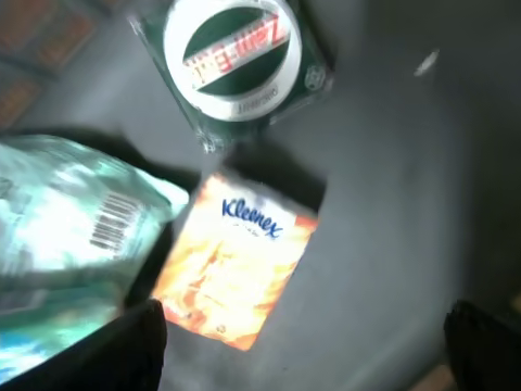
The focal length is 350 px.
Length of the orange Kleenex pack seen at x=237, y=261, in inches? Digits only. 3.0
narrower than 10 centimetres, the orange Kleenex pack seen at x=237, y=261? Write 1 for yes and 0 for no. 1
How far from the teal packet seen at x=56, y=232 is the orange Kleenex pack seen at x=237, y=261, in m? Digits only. 0.076
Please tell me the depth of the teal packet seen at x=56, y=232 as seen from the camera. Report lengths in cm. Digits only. 14.7
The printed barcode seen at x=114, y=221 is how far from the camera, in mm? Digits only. 153
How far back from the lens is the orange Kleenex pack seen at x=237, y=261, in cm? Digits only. 15.7
